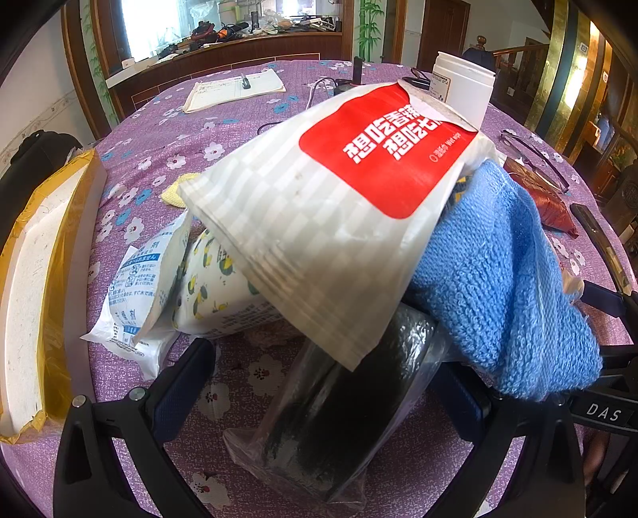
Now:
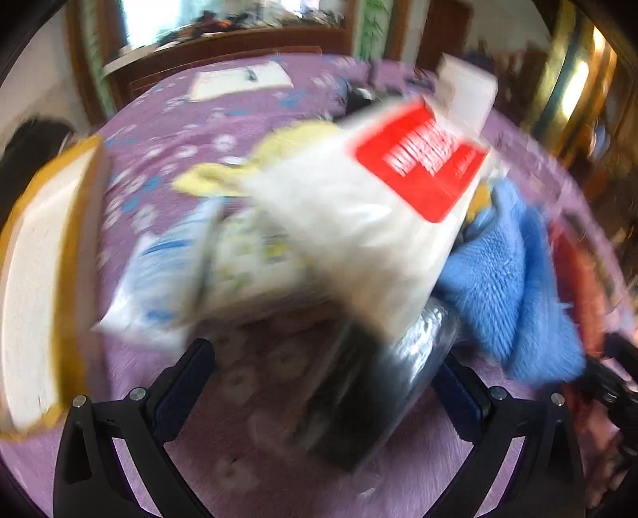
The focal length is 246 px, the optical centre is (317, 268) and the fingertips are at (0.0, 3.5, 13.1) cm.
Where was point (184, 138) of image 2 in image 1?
[173, 150]
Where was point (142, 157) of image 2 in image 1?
[135, 170]
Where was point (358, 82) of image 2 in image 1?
[344, 82]
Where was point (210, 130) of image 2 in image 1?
[200, 140]
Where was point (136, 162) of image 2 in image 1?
[129, 175]
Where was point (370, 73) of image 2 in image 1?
[355, 72]
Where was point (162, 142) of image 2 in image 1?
[154, 154]
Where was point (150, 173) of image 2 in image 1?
[142, 185]
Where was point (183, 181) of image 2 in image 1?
[170, 192]
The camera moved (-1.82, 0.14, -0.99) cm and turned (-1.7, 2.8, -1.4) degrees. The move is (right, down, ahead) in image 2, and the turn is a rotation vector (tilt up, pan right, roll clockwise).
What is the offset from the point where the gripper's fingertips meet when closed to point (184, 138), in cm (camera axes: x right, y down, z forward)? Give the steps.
Match in image 1: (173, 150)
Lens distortion: too large to triangulate
Depth by eye ≈ 20.0 cm
Right of the camera ≈ -13.8 cm
Down from the camera ≈ -13.4 cm
From the fingertips = (right, down, depth) − fingertips = (-13.8, -13.4, 20.0) − (0.0, 3.5, 13.1) = (-13.8, -16.9, 6.9) cm
Would closing now pinch that exact spot? no
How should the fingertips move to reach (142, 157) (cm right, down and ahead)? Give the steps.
Match in image 1: (135, 170)
Lens distortion: too large to triangulate
Depth by eye ≈ 18.5 cm
Right of the camera ≈ -18.0 cm
Down from the camera ≈ -11.4 cm
From the fingertips = (right, down, depth) − fingertips = (-18.0, -11.4, 18.5) − (0.0, 3.5, 13.1) = (-18.0, -14.9, 5.4) cm
Would closing now pinch that exact spot? no
